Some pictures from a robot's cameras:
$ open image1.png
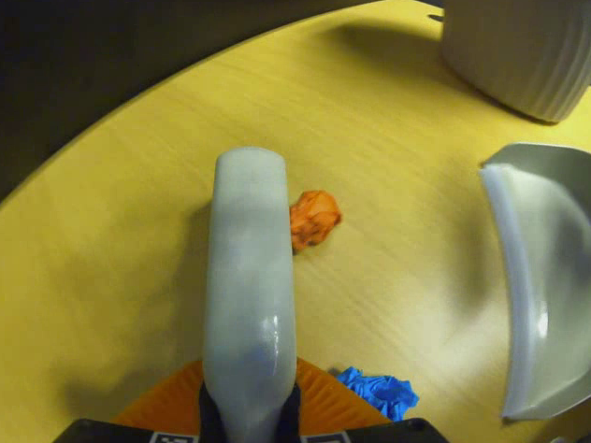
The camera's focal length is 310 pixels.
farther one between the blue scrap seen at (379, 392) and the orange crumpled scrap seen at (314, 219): The orange crumpled scrap
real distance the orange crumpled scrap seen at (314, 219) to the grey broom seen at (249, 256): 0.058 metres
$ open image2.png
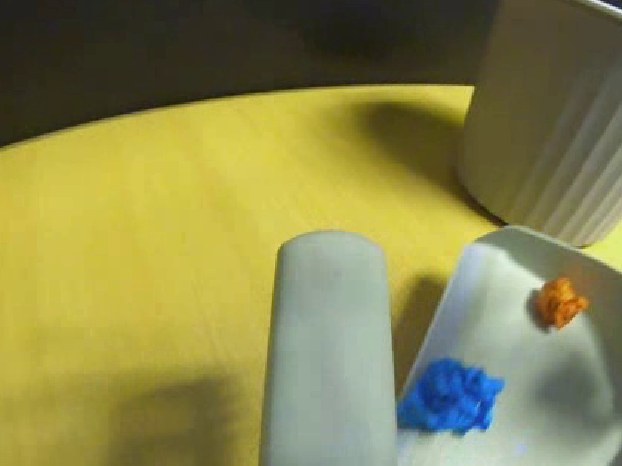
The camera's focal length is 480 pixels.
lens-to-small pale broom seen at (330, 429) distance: 0.106 metres
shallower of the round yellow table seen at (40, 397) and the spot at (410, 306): The round yellow table seen at (40, 397)
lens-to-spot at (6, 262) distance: 0.280 metres
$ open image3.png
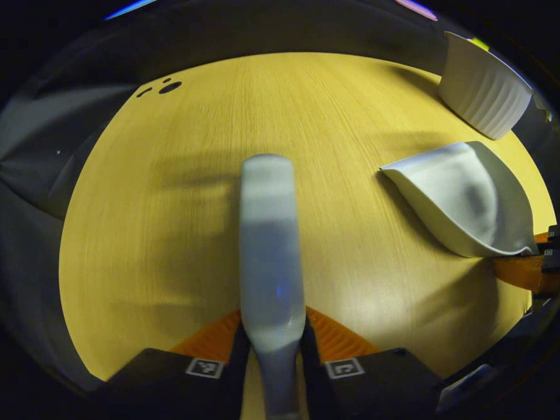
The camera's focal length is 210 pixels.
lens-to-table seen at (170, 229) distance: 0.168 metres
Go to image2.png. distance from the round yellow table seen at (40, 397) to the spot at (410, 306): 0.218 metres
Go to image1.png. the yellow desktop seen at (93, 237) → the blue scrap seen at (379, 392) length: 0.216 metres
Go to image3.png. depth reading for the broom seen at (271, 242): 0.109 metres
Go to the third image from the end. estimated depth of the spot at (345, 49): 0.288 metres
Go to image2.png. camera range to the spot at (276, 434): 0.106 metres
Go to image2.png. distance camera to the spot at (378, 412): 0.111 metres
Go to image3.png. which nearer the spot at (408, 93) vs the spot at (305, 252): The spot at (305, 252)
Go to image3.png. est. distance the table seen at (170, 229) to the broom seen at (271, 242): 0.114 metres
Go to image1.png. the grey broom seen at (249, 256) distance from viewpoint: 0.118 metres
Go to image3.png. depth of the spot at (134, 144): 0.239 metres
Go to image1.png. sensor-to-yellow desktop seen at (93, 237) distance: 0.181 metres
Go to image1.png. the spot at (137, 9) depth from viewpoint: 0.173 metres
